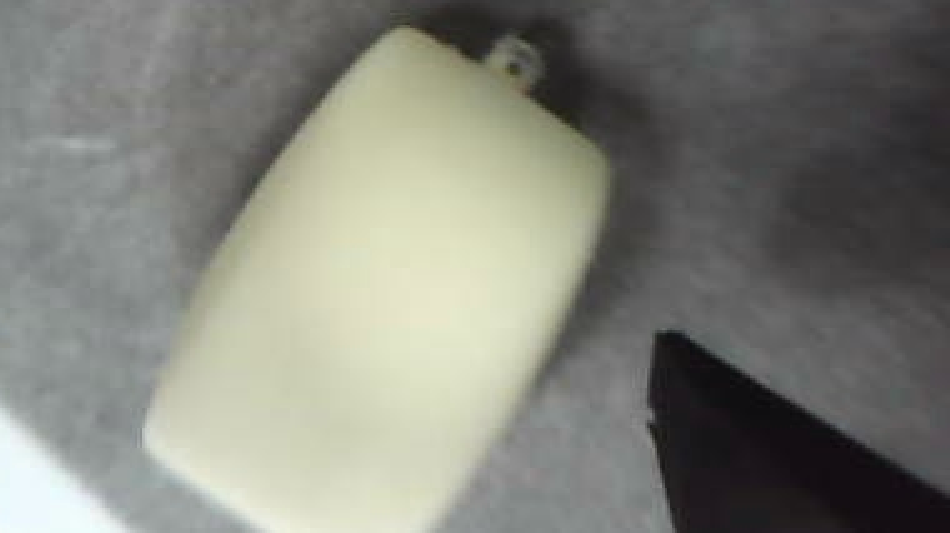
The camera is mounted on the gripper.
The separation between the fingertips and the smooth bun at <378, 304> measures 12mm.
